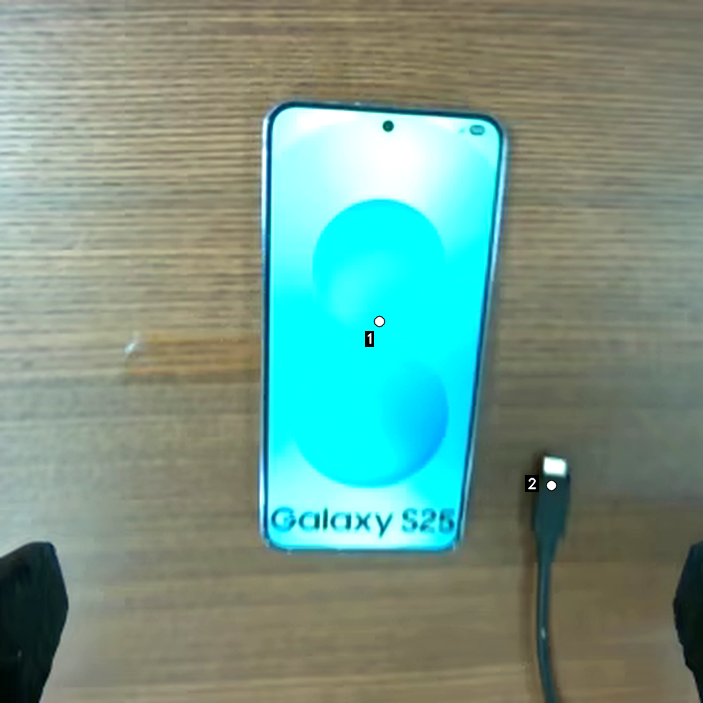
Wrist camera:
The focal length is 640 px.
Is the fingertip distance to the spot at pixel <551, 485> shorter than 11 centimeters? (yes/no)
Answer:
No
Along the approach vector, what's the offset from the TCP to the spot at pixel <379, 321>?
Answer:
11.1 centimeters along the approach axis.
